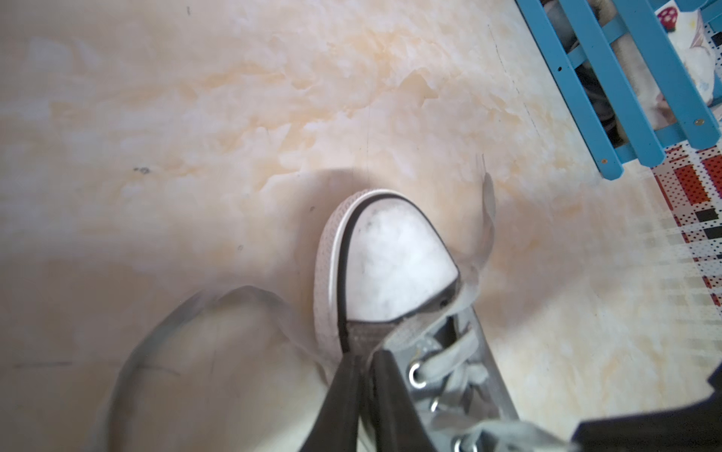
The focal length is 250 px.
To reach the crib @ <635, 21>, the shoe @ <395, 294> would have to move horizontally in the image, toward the right.
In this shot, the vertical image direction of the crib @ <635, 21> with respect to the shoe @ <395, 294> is up.
